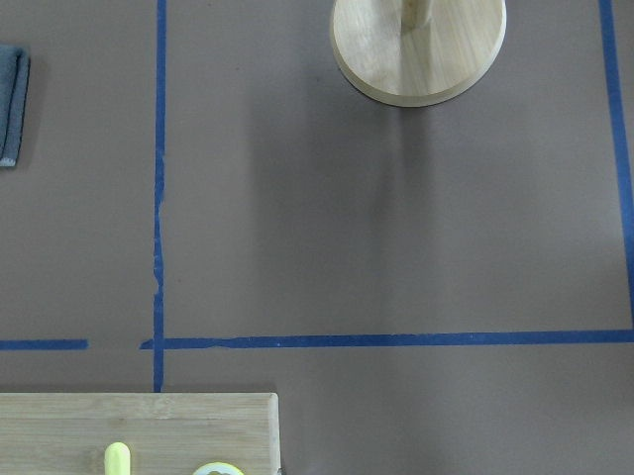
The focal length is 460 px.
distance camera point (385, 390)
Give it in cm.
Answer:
38.2
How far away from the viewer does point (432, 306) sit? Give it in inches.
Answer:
15.1
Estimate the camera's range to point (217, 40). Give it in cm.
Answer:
44.1
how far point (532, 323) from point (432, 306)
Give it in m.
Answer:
0.079
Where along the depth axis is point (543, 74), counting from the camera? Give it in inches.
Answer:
15.2
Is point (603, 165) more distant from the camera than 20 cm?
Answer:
Yes
